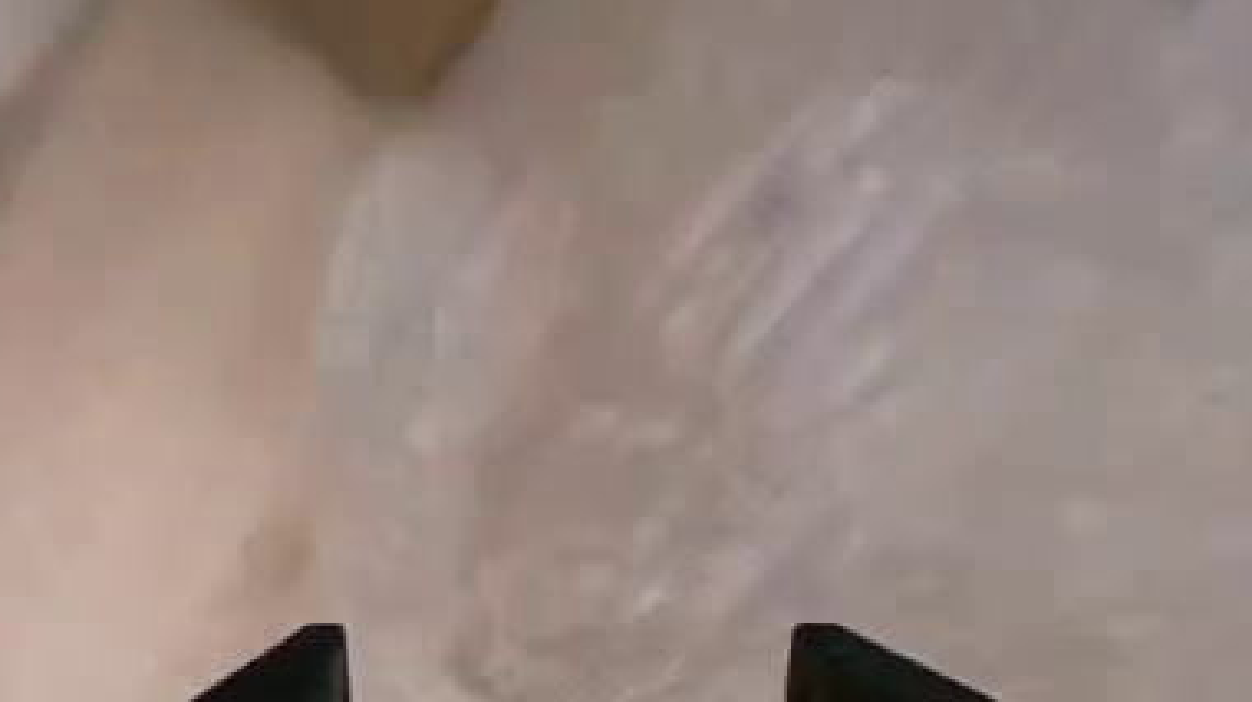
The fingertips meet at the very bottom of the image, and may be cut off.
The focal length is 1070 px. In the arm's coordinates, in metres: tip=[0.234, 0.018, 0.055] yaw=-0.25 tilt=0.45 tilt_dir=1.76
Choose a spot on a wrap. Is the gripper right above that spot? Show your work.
Wrap: at (611, 545)
Going straight down, the gripper lands at: (630, 628)
Gap right in the picture ≈ -0.002 m
Gap up in the picture ≈ 0.014 m
Picture right, in the arm's axes = (cos(yaw), sin(yaw)) = (cos(-0.25), sin(-0.25)) = (0.969, -0.247)
Picture up, in the arm's axes = (-sin(yaw), cos(yaw)) = (0.247, 0.969)
Move = gap right × picture right + gap up × picture up = -0.002 × (0.969, -0.247) + 0.014 × (0.247, 0.969) = (0.002, 0.014) m
Goal = tip + move = (0.234, 0.018) + (0.002, 0.014) = (0.236, 0.032) m
Length of the move = √(0.002² + 0.014²) = 0.014 m
Lined up (within 0.02 m)? 0.014 < 0.02, so yes
